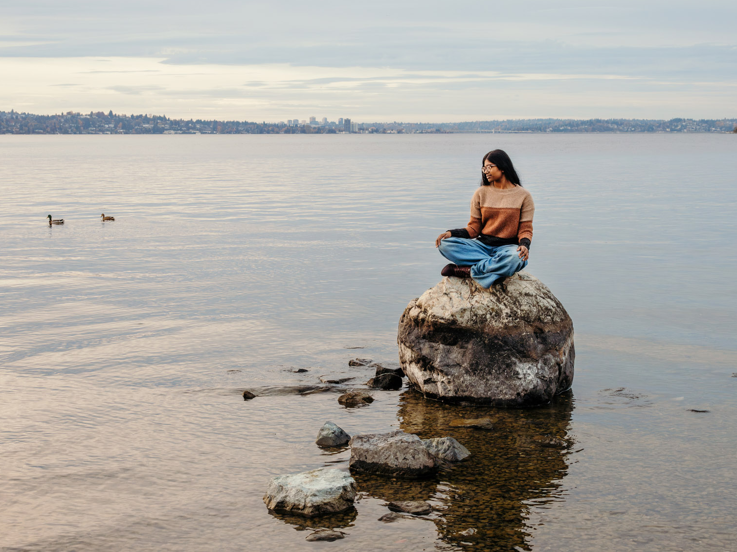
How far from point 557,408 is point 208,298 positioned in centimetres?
1194

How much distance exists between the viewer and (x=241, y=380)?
14468 millimetres

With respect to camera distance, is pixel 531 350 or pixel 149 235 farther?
pixel 149 235

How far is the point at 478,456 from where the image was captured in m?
10.8

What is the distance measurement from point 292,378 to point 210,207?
3791 centimetres

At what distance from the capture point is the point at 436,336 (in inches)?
519

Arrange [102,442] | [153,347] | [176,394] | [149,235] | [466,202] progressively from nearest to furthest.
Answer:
[102,442] → [176,394] → [153,347] → [149,235] → [466,202]

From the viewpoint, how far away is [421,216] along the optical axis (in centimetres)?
4523

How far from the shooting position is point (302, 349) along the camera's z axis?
1674cm

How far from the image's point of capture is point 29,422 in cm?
1215

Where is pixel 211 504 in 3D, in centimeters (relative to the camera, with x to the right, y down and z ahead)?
(-168, 245, 934)

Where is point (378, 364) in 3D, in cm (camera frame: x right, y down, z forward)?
(17, 156, 1535)

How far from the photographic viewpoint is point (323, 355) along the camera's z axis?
53.3 ft

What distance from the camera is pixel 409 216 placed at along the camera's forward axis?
148 feet

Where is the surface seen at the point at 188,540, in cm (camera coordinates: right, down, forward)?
(-175, 257, 847)

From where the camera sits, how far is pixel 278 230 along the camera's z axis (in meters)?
38.7

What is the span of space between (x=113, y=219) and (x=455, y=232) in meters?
31.8

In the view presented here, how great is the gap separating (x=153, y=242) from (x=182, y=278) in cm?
942

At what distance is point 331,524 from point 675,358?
9482mm

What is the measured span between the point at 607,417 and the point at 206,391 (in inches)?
242

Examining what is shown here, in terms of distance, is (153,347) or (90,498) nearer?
(90,498)

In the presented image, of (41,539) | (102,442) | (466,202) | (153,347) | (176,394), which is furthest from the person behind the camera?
(466,202)

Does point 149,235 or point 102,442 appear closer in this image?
point 102,442
